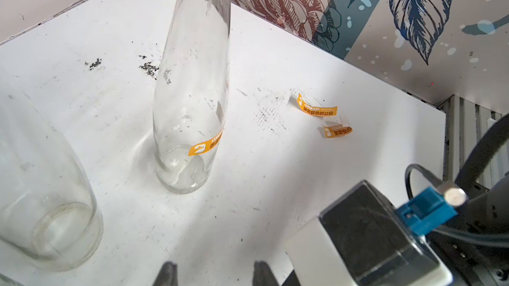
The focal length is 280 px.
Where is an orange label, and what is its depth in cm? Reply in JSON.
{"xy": [200, 148], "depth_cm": 27.5}
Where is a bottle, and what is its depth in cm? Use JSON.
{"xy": [192, 85], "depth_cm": 22.6}
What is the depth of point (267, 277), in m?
0.080
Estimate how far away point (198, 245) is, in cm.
32.5
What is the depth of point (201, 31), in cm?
19.9
